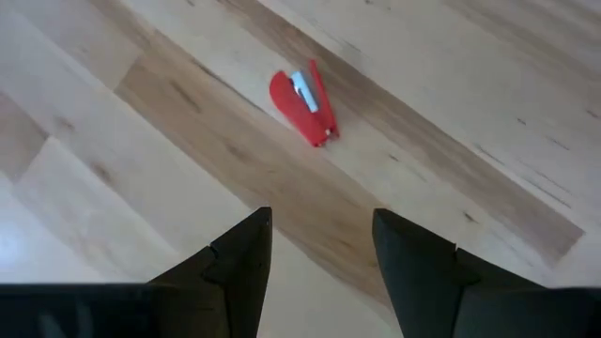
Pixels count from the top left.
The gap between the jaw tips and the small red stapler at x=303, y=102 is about 58 mm.
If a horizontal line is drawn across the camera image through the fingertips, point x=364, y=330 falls below it.
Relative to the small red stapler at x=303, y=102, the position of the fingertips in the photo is lower.
